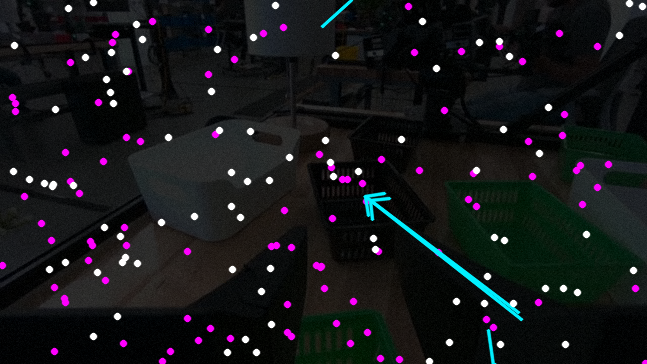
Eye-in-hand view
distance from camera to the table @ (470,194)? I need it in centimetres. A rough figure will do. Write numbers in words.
Thirty-nine centimetres.
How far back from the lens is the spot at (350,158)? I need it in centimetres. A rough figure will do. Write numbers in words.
Fifty-nine centimetres.
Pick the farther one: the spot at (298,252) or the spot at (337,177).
The spot at (337,177).
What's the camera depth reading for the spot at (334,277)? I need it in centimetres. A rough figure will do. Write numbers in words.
Thirty-two centimetres.
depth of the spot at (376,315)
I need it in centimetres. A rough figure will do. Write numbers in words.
Twenty-one centimetres.
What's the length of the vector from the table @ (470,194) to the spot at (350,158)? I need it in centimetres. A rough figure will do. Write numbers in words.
Twenty-four centimetres.
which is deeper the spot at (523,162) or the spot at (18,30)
The spot at (18,30).
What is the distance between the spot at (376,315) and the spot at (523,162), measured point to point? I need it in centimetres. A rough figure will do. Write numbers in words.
Fifty centimetres.
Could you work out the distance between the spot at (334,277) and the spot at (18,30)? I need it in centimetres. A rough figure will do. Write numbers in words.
Three hundred seventy-nine centimetres.
